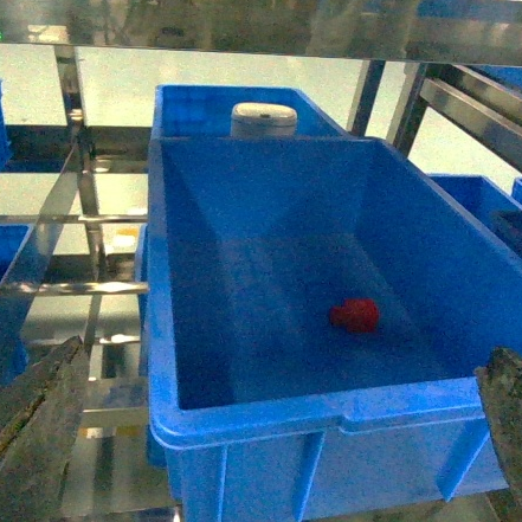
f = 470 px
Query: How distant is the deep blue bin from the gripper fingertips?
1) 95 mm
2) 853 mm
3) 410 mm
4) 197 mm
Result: 4
